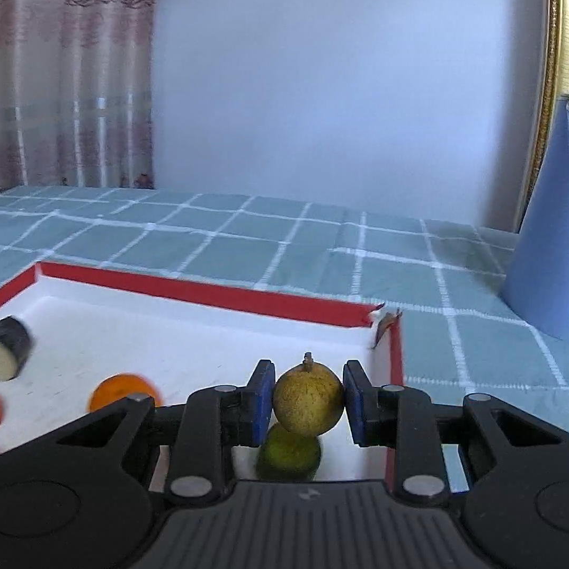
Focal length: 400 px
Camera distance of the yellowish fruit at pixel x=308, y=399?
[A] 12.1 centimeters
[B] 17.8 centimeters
A
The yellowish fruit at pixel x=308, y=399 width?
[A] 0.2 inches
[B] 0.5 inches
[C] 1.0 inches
C
